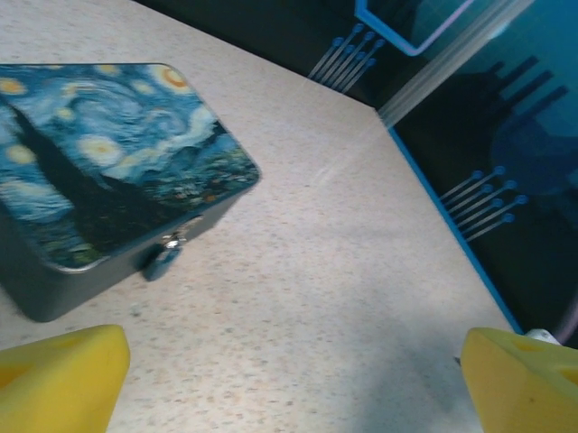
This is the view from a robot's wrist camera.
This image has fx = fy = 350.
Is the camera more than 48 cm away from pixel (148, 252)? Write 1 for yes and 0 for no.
0
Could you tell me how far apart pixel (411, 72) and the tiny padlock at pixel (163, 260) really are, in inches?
about 30.4 in
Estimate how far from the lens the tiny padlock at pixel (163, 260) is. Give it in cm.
about 24.5 cm
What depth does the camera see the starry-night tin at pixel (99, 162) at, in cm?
about 19.9 cm
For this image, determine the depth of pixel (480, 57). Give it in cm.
about 75.6 cm
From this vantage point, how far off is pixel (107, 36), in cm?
about 38.8 cm
